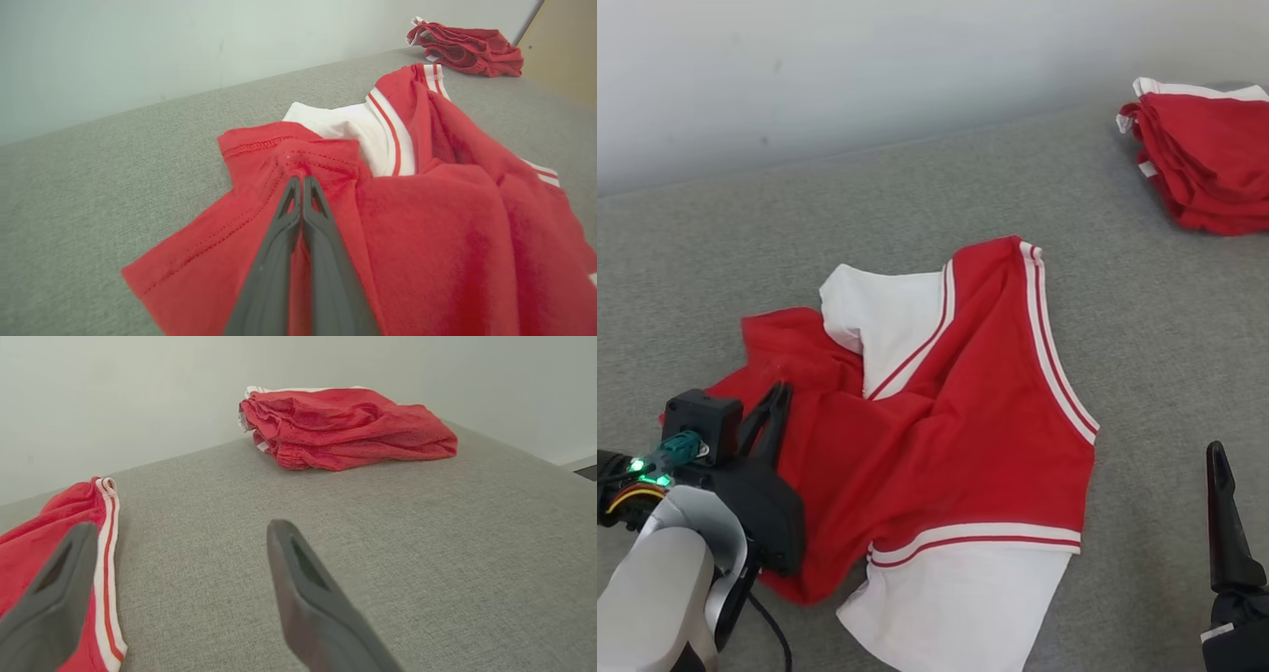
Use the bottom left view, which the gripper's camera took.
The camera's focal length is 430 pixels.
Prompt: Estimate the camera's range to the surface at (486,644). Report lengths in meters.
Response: about 0.221m

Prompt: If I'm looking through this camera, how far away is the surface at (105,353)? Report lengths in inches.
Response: about 21.0in

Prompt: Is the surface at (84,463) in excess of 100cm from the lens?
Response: no

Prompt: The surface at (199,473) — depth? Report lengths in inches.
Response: about 16.1in

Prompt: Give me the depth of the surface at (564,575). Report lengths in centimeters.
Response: about 26.2cm

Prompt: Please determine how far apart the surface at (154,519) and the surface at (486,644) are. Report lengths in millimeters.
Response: about 240mm

